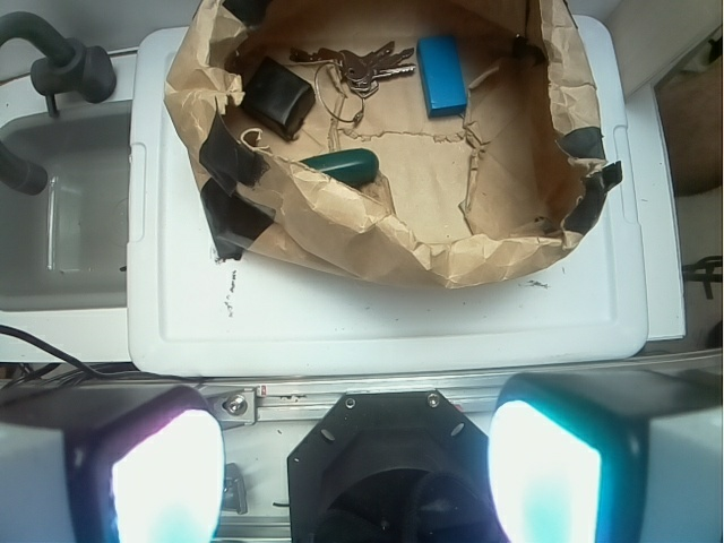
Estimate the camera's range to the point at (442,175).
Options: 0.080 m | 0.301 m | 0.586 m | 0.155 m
0.301 m
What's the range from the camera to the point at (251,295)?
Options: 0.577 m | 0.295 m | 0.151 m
0.295 m
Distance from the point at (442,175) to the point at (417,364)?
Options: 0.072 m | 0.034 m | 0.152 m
0.152 m
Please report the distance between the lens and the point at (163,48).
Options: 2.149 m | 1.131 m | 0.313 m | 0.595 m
0.313 m
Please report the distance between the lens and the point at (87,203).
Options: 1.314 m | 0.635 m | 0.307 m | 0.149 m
0.307 m
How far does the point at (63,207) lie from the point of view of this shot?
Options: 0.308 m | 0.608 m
0.308 m
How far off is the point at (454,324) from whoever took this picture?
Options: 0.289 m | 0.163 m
0.289 m
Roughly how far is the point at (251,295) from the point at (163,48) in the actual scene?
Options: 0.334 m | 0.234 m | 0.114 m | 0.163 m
0.234 m
